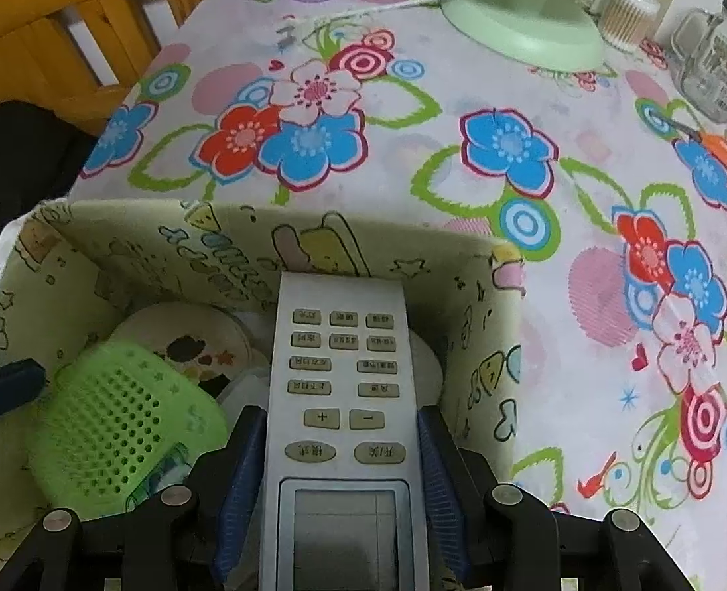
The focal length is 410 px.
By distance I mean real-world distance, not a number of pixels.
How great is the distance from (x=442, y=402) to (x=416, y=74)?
0.26 m

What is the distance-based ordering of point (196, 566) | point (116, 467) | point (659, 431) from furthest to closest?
point (659, 431)
point (116, 467)
point (196, 566)

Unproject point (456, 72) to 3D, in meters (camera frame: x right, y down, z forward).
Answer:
(0.078, -0.182, 0.293)

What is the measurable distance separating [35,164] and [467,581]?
0.82m

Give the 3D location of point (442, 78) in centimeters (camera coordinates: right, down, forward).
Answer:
(6.5, -17.3, 28.9)

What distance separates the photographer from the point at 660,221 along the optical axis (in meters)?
0.24

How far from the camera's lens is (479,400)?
115 mm

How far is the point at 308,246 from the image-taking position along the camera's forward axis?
0.14 metres

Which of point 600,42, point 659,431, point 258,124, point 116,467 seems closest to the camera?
point 116,467

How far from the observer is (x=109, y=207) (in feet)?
0.42

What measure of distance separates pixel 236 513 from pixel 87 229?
0.13 m

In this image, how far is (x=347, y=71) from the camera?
0.955 feet

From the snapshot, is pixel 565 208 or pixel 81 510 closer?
pixel 81 510

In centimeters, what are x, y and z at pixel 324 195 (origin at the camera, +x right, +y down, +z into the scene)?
(-2.4, -6.2, 24.5)

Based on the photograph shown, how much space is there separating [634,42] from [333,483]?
1.674 ft

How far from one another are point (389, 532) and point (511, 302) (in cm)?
7.5

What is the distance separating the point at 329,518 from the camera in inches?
3.77

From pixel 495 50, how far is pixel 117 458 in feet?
1.30

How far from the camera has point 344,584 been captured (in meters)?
0.09

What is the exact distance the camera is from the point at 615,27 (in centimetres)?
31.4

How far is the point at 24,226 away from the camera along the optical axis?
0.13 m

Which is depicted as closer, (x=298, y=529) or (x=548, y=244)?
(x=298, y=529)
